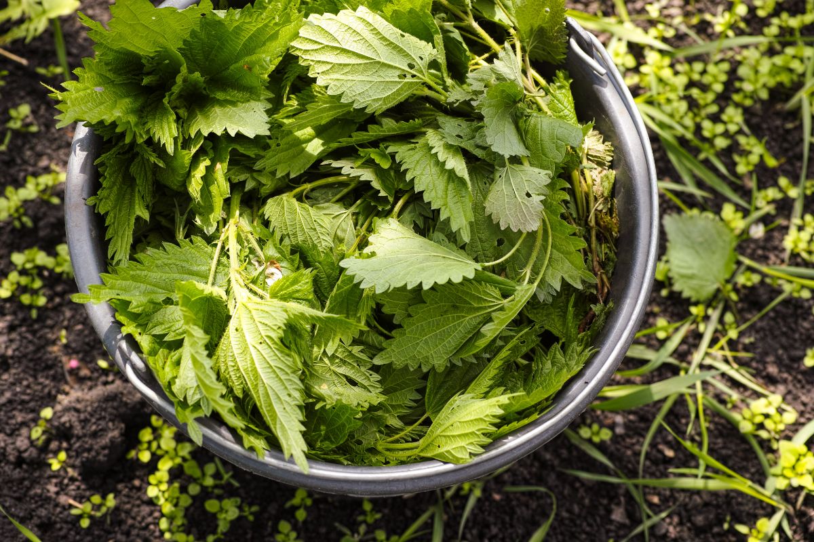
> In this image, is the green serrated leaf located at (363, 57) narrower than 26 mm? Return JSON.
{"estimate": false}
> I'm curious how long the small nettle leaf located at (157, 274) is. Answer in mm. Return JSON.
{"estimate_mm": 65}
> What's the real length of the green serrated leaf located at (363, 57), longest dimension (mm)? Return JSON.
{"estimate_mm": 62}
